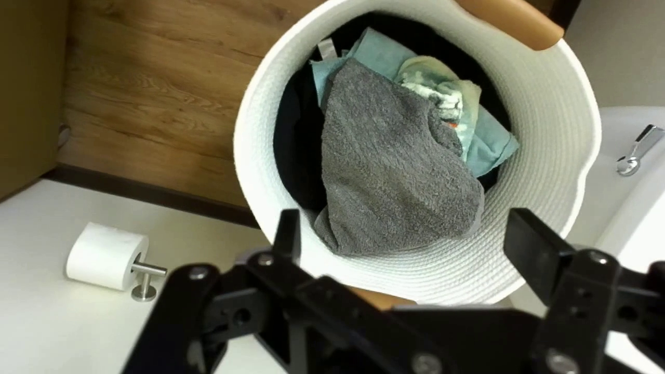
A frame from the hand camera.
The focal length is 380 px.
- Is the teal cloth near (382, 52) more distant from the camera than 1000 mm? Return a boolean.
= False
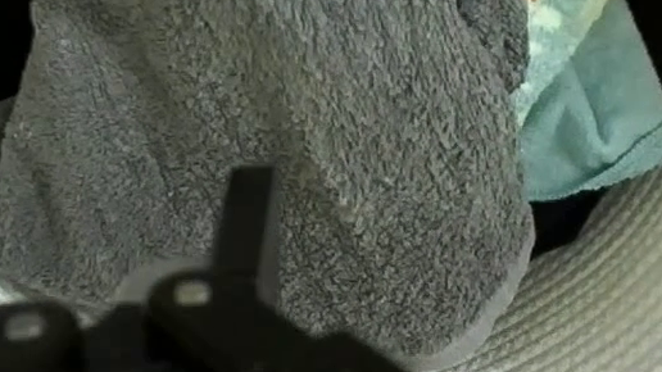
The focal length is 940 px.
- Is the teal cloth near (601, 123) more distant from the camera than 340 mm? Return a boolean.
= True
